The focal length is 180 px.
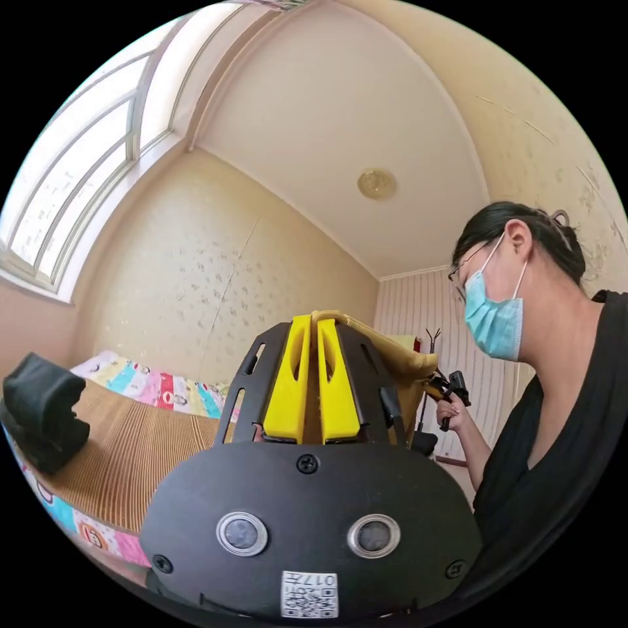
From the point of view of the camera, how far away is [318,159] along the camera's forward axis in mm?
1664

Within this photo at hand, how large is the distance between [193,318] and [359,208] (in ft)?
8.11

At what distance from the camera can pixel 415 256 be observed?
9.304 ft

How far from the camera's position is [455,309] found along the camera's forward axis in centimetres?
248.6

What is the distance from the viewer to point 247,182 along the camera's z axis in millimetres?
1971

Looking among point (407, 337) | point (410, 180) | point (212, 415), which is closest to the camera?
point (212, 415)

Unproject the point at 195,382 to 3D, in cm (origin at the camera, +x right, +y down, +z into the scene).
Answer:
(-118.1, 59.7, 150.0)

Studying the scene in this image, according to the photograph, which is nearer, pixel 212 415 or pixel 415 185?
pixel 212 415

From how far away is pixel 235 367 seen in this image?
185.3 cm

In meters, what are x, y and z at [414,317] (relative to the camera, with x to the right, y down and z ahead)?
(1.715, -0.053, 2.988)

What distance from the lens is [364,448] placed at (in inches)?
2.00

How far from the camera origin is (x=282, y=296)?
230.0 cm

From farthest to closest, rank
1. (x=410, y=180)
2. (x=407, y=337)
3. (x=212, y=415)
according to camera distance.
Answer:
(x=407, y=337), (x=410, y=180), (x=212, y=415)

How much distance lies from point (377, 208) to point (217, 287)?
225.9cm

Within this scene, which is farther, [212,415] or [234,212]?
[234,212]

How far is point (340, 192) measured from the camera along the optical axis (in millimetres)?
2065

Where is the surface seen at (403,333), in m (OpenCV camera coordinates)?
(1.508, 0.233, 3.017)

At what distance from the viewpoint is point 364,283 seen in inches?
135.06

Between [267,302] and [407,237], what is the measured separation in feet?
7.54

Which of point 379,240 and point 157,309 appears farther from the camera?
point 379,240

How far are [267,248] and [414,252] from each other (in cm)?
236.8

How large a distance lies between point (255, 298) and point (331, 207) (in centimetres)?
166.3

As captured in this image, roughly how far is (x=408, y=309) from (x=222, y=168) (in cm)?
368.9
